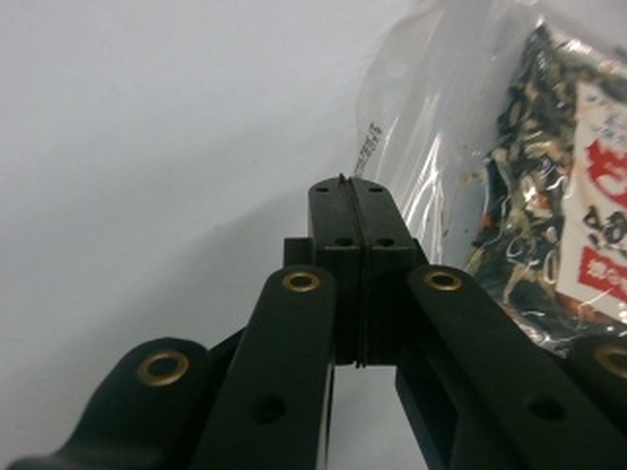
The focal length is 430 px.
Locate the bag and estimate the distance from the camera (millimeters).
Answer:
(586,196), 141 millimeters

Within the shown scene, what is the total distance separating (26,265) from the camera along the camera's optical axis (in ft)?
0.335

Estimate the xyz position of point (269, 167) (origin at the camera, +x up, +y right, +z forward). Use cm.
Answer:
(2.1, -1.4, 13.1)

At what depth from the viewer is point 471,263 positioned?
121 mm

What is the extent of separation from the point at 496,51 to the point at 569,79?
0.103ft

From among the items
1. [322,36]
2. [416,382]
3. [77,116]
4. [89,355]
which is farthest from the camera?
[322,36]

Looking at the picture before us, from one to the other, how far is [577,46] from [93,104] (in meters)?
0.194

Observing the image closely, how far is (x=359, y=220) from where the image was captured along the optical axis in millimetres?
96

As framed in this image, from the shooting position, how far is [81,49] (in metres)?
0.131

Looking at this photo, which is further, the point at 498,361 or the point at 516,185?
the point at 516,185

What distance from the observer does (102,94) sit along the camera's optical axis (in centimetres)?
12.7

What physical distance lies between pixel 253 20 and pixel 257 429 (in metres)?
0.148

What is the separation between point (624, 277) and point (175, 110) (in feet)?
0.484

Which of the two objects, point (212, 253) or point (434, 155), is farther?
point (434, 155)

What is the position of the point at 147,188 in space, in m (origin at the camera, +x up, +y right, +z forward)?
(0.013, -0.046, 0.118)

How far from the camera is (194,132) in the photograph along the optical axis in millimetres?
130

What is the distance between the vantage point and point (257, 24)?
0.511 ft

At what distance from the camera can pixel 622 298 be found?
0.126m
